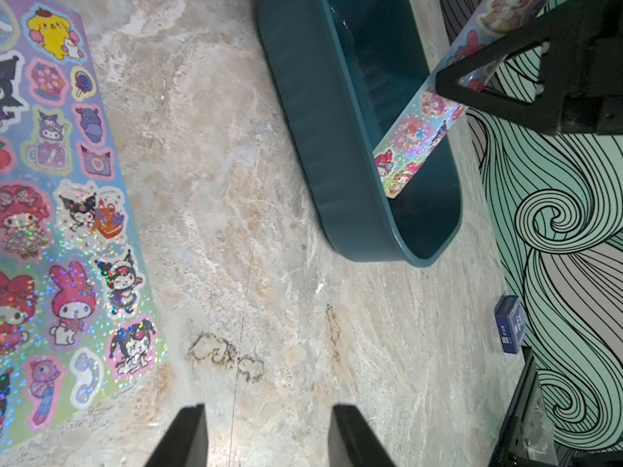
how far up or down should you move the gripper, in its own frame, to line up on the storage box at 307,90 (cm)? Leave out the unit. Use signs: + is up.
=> 5.5
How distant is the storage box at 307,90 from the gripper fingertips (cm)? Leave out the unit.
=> 21.1
